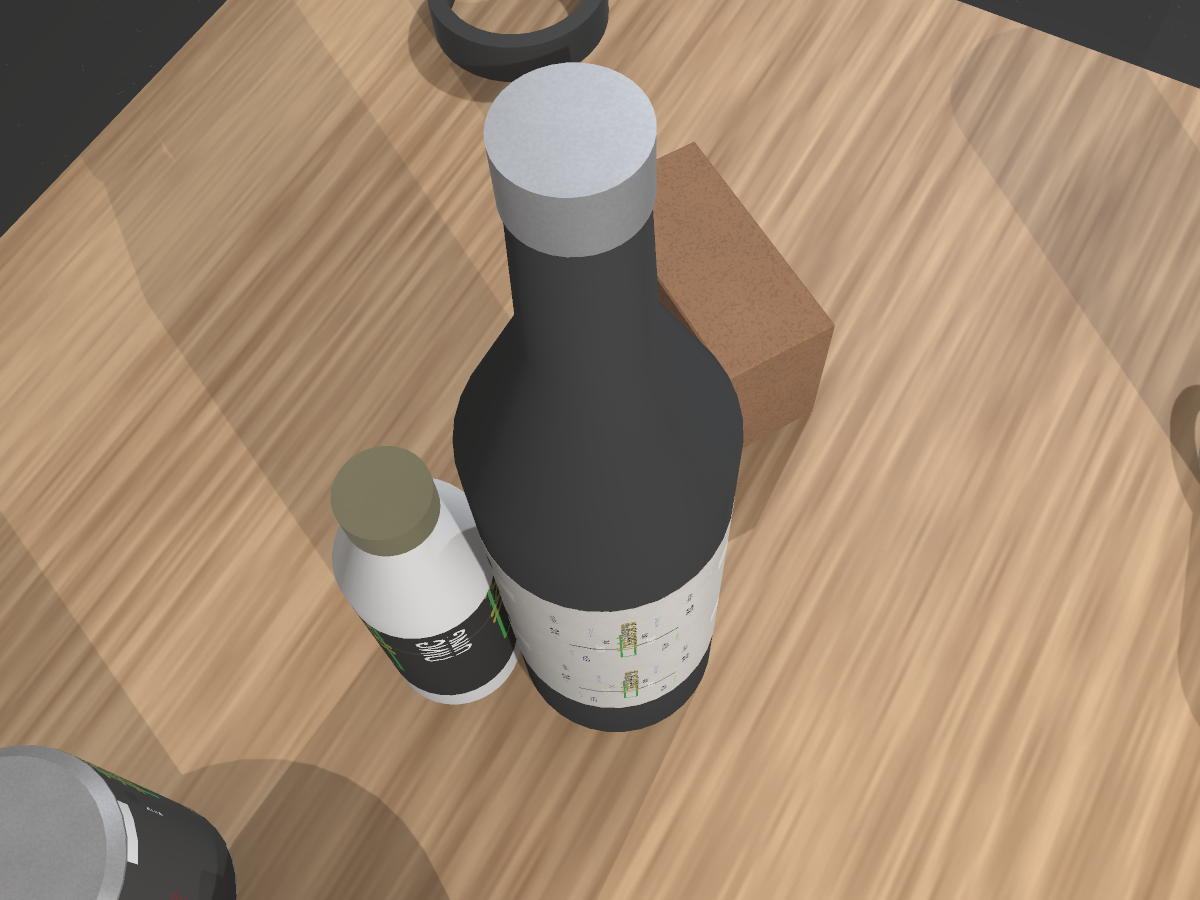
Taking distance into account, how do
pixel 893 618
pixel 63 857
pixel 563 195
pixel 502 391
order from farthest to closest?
1. pixel 893 618
2. pixel 63 857
3. pixel 502 391
4. pixel 563 195

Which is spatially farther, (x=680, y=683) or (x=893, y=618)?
(x=893, y=618)

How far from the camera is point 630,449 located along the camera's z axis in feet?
0.873

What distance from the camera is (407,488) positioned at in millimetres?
340

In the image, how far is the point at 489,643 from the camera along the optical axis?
1.380 ft

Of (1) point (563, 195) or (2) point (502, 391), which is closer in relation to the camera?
(1) point (563, 195)

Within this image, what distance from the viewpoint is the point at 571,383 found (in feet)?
0.826

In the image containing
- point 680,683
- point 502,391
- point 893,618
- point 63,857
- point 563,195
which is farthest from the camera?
point 893,618

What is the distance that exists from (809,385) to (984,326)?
101 mm

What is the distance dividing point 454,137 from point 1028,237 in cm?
28.3

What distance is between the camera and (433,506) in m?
0.342

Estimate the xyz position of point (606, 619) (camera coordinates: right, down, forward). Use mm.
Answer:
(2, 47, 327)

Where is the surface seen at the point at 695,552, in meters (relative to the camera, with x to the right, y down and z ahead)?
(0.025, 0.027, 0.307)

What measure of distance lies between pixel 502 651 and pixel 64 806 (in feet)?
0.516

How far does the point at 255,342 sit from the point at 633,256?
1.187ft

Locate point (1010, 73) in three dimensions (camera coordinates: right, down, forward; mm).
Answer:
(208, -191, 594)

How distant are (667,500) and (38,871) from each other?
0.706 ft

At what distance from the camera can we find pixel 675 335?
0.268 meters

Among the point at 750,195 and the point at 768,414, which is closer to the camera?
the point at 768,414

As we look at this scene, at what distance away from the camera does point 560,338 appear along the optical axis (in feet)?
0.778

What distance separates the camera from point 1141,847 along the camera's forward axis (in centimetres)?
43.0

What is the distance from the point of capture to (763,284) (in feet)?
1.502

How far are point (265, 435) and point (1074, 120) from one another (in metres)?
0.418
